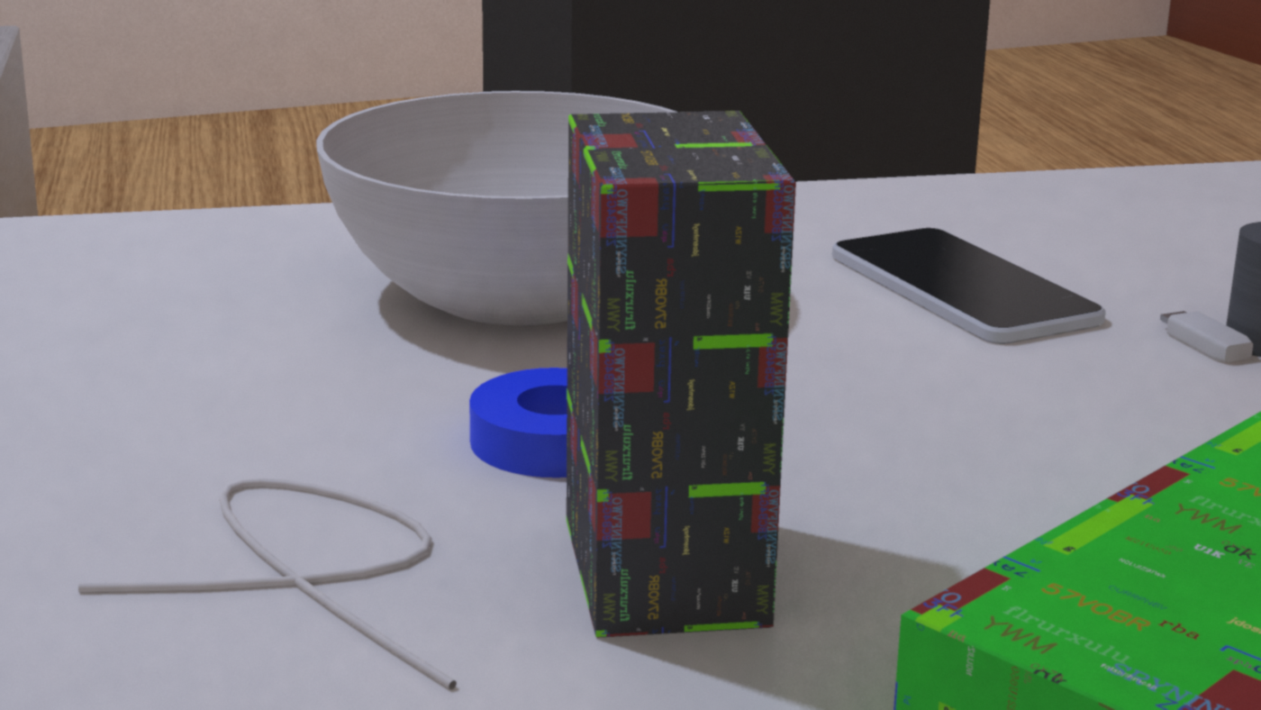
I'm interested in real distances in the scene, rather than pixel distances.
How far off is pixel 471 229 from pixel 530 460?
137 millimetres

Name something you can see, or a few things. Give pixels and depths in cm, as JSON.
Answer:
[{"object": "phone", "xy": [968, 286], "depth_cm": 97.2}, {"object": "bowl", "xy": [460, 232], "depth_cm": 86.2}]

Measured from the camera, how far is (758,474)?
63.9cm

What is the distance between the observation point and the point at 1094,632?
0.554 metres

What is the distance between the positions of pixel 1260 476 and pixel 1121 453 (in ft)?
0.488

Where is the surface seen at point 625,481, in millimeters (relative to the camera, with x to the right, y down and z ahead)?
(-2, 42, 633)

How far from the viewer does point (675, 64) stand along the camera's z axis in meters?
1.897

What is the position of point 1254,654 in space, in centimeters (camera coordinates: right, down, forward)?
(17.7, 8.5, 54.4)

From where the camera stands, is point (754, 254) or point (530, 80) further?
point (530, 80)

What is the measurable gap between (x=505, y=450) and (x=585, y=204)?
0.166 meters

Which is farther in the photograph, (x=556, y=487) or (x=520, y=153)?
(x=520, y=153)

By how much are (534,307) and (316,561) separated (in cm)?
23.3

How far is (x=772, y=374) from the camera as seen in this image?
62.6 centimetres

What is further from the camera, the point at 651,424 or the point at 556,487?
the point at 556,487

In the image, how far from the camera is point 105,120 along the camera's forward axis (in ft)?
13.020

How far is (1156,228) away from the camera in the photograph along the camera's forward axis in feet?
3.593

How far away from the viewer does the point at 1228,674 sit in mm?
533

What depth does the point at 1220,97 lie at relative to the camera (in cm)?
433.8
